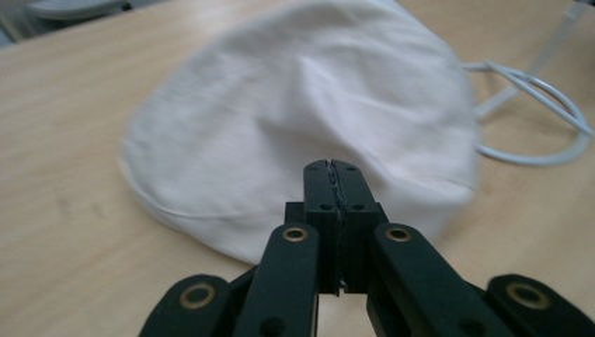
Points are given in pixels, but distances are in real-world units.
As the crow flies, the spot at pixel [100, 195] to the spot at pixel [54, 254] is 4.8 centimetres.
The camera sees the spot at pixel [567, 128] at a depth of 26.8 centimetres.
The spot at pixel [204, 261] and the spot at pixel [82, 72] sit about 26.8 centimetres from each other.
The depth of the spot at pixel [82, 72] exceeds that of the spot at pixel [54, 254] by 12.3 centimetres.
The spot at pixel [100, 195] sits 22.7 centimetres from the camera.
In this image, the depth of the spot at pixel [51, 30] is roughly 141.3 centimetres.
